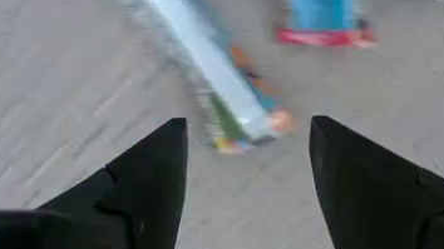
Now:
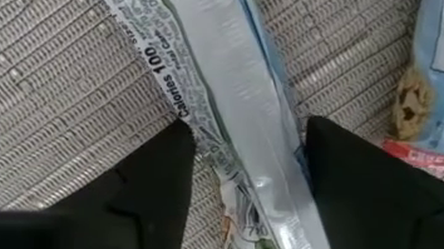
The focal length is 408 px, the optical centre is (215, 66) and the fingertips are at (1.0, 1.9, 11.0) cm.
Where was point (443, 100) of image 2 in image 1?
out of view
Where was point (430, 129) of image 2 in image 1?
[296, 17]
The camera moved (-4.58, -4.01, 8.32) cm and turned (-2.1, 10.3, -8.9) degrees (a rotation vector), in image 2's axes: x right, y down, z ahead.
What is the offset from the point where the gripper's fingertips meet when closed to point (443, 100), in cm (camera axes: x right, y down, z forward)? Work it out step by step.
In image 1: out of view, so can't triangulate
Estimated depth ~ 9.5 cm
Right of the camera = (x - centre x) * depth / focal length = (443 - 215) * 9.5 / 408 = 5.3 cm
Down from the camera = (y - centre y) * depth / focal length = (100 - 66) * 9.5 / 408 = 0.8 cm
From the fingertips = (right, down, depth) - fingertips = (5.3, 0.8, 9.5) - (1.0, 1.9, 11.0) = (4.3, -1.1, -1.5) cm
Is that point where the fingertips would close? maybe
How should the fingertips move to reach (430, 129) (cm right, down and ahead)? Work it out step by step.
In image 1: (296, 17)
Lens distortion: small
Without the rotation = (296, 17) rotated by (2.1, -10.3, 8.9) degrees = (230, 10)
Disparity in x = 230 - 430 = -200 px
Pixels from centre = 230 - 215 = 15 px
Depth = (focal length * move right - pixels from centre * move ahead) / disparity = (408 * (-4.58) - 15 * 8.32) / (-200) = (-1868.64 - 124.8) / (-200) = -1993.44 / (-200) = 10.0 cm
Right of the camera = (x - centre x) * depth / focal length = (430 - 215) * 10.0 / 408 = 5.3 cm
Down from the camera = (y - centre y) * depth / focal length = (129 - 66) * 10.0 / 408 = 1.5 cm
From the fingertips = (right, down, depth) - fingertips = (5.3, 1.5, 10.0) - (1.0, 1.9, 11.0) = (4.3, -0.4, -1.0) cm
Is that point where the fingertips would close? maybe
